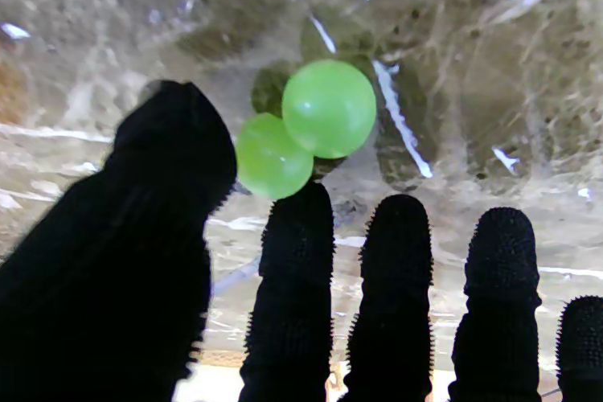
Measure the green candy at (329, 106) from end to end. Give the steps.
Actual size ~ 1.9 cm
Opposite edges: (329, 59), (329, 157)
Size in pixels = 157 - 59 = 98 px
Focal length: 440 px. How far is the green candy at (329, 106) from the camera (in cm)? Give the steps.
Distance = focal length * actual size / size in pixels = 440 * 1.9 / 98 = 8.5 cm
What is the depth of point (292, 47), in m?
0.09
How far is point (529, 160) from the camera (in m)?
0.11
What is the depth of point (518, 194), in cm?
12.9
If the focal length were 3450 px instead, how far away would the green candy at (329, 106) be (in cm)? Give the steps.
Distance = focal length * actual size / size in pixels = 3450 * 1.9 / 98 = 66.9 cm
